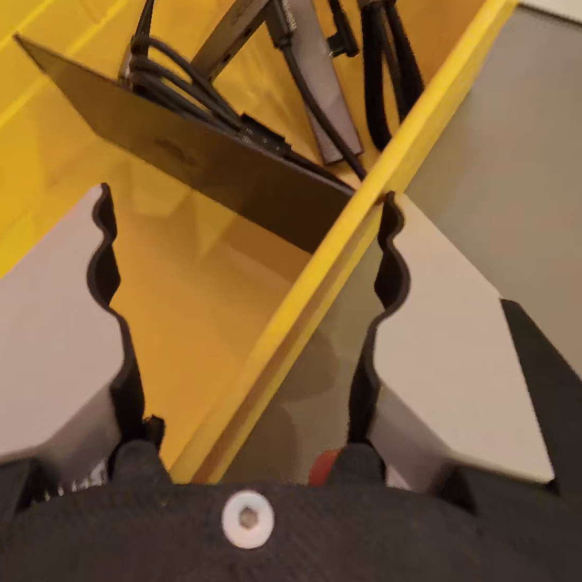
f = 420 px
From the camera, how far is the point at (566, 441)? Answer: roughly 0.071 meters
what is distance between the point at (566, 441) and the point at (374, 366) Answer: roughly 0.028 meters
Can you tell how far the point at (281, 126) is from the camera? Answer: roughly 0.233 meters
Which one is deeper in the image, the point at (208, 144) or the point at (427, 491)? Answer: the point at (208, 144)
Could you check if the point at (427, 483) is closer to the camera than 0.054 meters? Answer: no
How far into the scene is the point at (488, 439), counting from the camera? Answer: roughly 0.070 meters
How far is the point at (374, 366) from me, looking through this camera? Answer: roughly 0.078 meters
